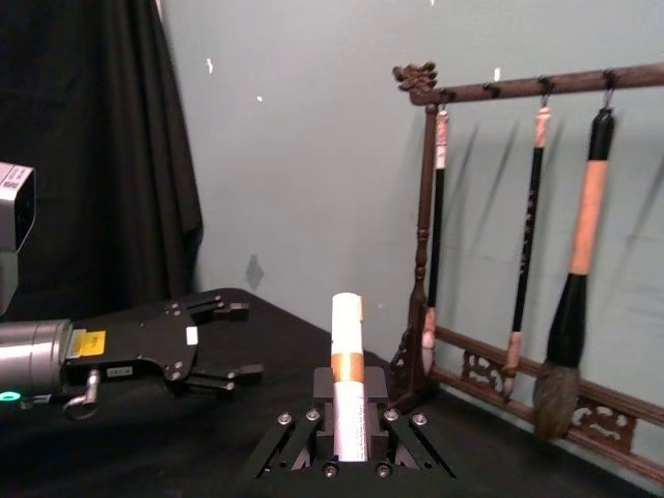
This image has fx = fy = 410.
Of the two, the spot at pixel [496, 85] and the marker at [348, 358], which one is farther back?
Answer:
From the camera's viewpoint, the farther of the spot at pixel [496, 85] and the marker at [348, 358] is the spot at pixel [496, 85].
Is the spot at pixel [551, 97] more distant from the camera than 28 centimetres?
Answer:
Yes
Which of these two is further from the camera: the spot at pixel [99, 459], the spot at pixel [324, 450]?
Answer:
Of the spot at pixel [99, 459] and the spot at pixel [324, 450], the one farther from the camera is the spot at pixel [99, 459].
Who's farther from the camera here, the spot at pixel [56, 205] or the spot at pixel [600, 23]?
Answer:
In this photo, of the spot at pixel [56, 205] and the spot at pixel [600, 23], the more distant one is the spot at pixel [56, 205].
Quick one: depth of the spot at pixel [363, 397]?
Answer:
The range from the camera to the spot at pixel [363, 397] is 15.1 centimetres.
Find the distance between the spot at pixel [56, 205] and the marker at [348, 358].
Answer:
The vector from the spot at pixel [56, 205] to the marker at [348, 358] has a length of 81.9 centimetres.
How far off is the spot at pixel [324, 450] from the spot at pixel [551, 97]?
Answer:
From the spot at pixel [551, 97] to the spot at pixel [324, 450] it is 35.7 centimetres.
